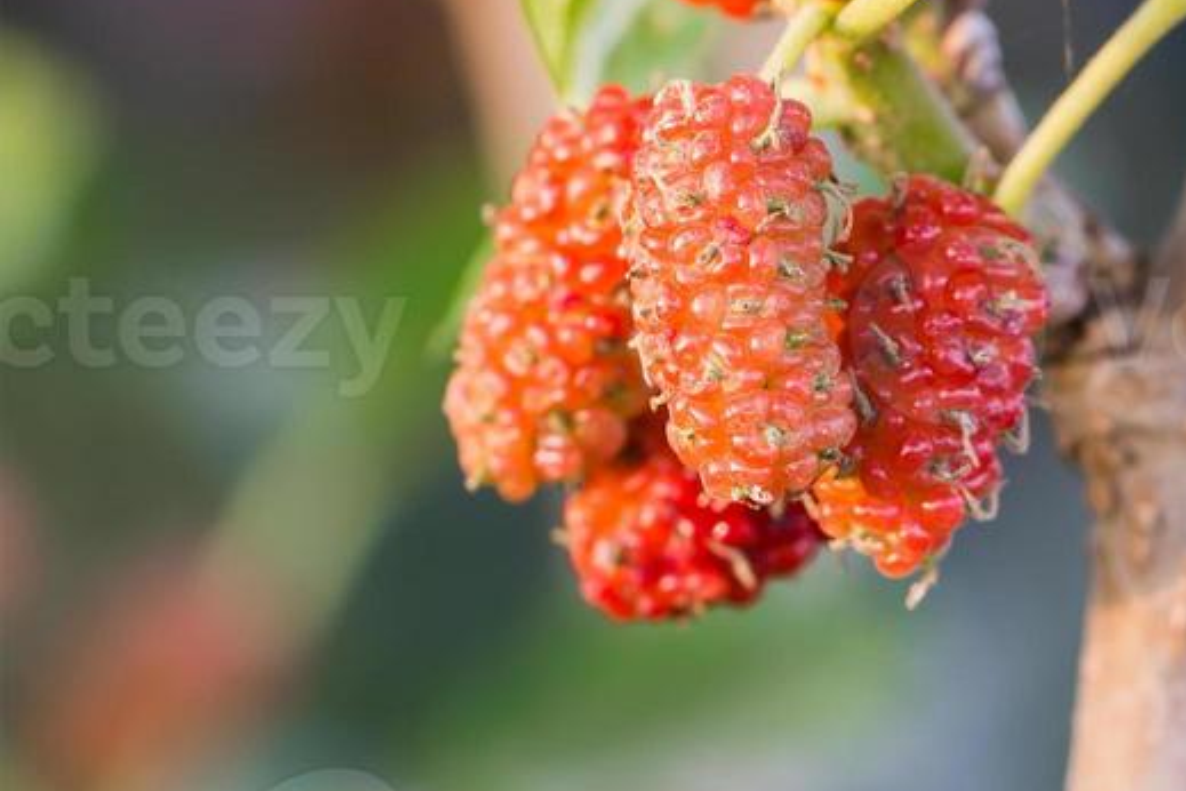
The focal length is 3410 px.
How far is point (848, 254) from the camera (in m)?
0.210
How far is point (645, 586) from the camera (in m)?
0.223
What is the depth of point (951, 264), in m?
0.207
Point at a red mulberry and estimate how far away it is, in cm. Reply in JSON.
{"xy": [736, 286], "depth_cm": 19.6}
